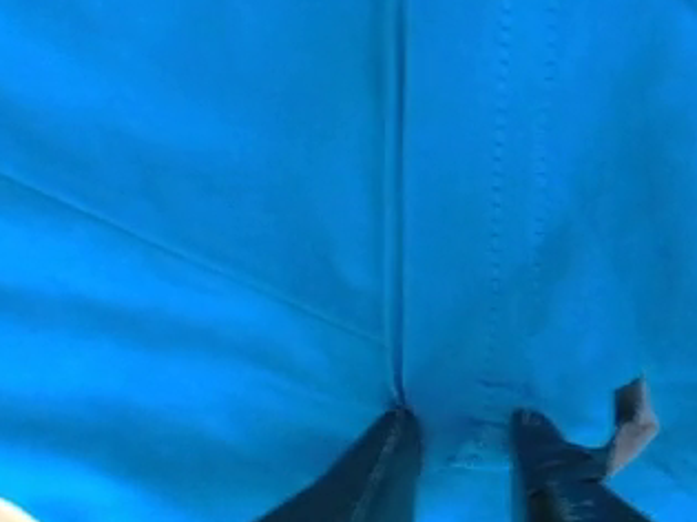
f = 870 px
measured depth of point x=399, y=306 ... 13.9 centimeters.
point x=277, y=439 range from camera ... 14.8 centimeters.
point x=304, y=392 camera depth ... 14.5 centimeters.
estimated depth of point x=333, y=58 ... 12.7 centimeters.
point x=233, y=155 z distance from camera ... 13.2 centimeters.
